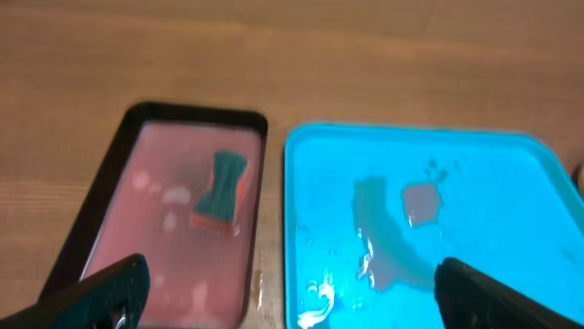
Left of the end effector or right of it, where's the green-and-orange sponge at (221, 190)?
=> Left.
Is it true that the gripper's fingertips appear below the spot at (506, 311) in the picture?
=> No.
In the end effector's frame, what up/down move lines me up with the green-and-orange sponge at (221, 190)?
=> Down by 4.2 in.
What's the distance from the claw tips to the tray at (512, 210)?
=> 16.9 in.
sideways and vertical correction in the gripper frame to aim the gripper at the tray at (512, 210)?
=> Right by 11.8 in; down by 6.2 in.
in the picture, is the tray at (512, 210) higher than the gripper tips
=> Yes.
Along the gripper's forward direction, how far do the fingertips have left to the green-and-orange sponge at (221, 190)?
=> 8.9 in.
